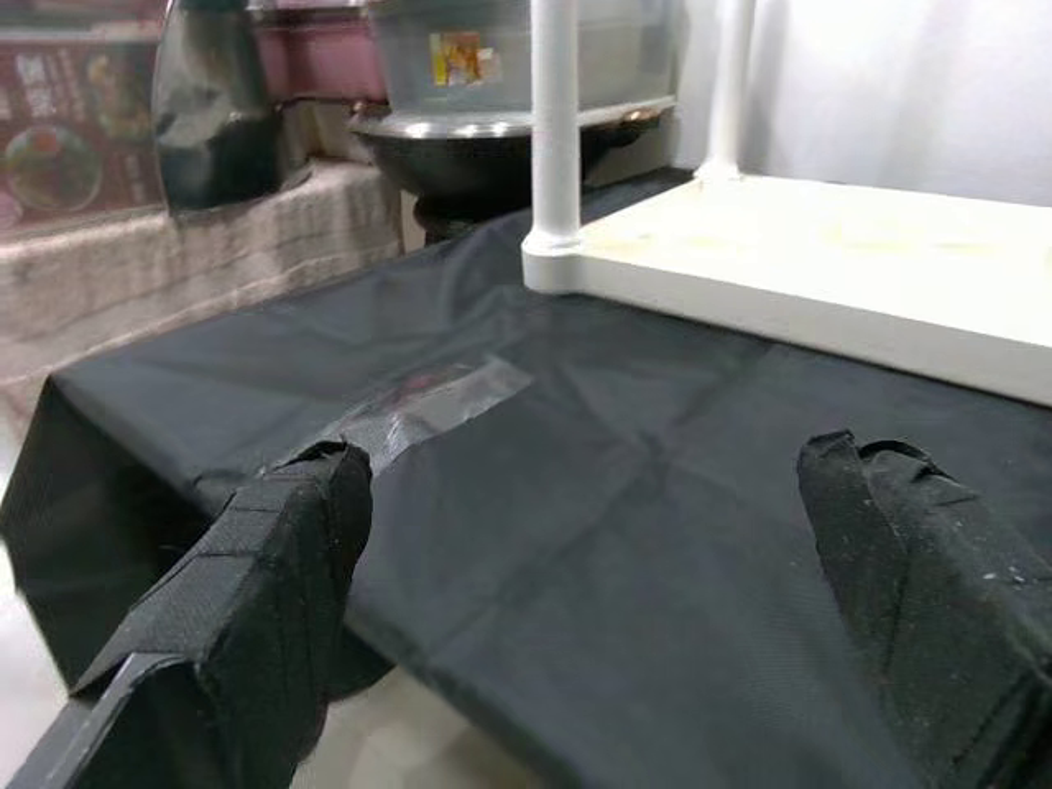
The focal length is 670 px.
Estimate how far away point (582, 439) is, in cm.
34.9
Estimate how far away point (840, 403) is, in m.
0.386
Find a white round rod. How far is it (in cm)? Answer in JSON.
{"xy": [556, 138], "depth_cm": 48.0}
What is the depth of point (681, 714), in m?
0.210
